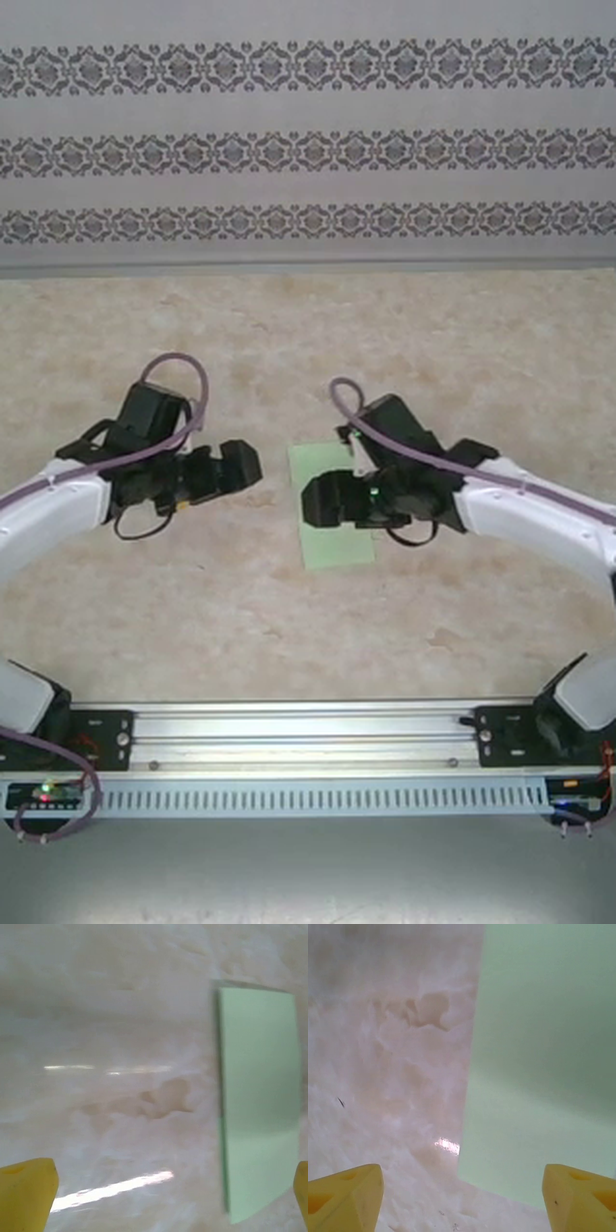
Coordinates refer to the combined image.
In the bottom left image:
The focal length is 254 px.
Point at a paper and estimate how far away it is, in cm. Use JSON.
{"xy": [258, 1111], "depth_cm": 22.9}
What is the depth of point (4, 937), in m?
0.118
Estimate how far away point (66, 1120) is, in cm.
14.1
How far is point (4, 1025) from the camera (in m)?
0.121
